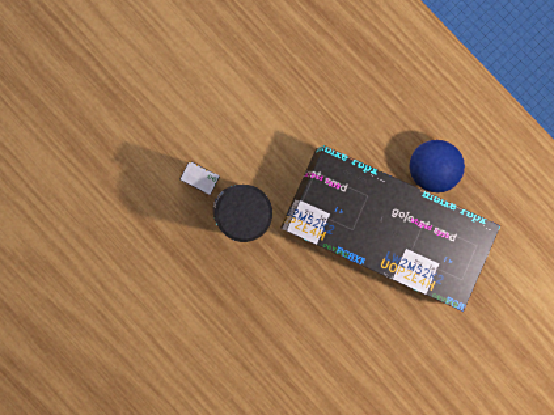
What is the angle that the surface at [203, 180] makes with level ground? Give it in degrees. 0°
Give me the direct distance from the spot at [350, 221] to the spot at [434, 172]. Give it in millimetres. 120 millimetres
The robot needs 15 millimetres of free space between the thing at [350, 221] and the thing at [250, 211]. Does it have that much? Yes
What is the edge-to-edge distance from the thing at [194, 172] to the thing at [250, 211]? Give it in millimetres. 9 millimetres
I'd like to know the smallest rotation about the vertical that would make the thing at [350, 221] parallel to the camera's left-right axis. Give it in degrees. 24°
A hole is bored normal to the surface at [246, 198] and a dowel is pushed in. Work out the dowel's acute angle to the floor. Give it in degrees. 90°
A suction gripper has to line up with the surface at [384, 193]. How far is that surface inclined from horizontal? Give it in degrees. 0°
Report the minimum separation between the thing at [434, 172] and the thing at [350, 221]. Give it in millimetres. 5 millimetres
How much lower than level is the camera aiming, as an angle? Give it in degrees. 84°
